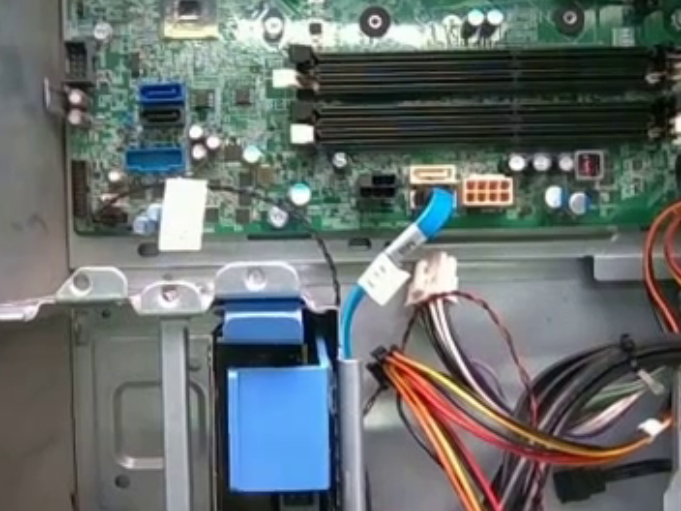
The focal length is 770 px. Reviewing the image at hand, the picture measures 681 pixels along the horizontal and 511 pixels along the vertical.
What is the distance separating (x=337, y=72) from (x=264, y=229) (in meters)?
0.065

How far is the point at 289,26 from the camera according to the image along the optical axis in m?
0.296

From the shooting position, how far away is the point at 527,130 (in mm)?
296

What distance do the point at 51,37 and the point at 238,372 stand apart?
182 millimetres

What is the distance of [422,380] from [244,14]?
153 millimetres

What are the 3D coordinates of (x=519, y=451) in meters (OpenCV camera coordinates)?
(0.055, 0.061, 0.241)

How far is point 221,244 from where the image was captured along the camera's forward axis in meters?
0.297

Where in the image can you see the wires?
(488, 417)

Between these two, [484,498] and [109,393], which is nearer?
[484,498]

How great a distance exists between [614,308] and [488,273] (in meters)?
0.053

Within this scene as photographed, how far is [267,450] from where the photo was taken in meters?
0.156

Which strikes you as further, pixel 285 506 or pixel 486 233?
pixel 486 233

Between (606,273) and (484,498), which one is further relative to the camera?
(606,273)

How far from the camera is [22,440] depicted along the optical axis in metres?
0.233

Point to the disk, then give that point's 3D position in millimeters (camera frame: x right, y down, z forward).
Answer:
(279,424), at (-13, 35, 156)

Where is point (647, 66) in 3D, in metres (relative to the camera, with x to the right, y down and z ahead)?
(0.114, -0.070, 0.299)

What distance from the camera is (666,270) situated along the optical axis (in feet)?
0.972

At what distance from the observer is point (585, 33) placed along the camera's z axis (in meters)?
0.304

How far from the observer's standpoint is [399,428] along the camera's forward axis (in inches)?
12.26
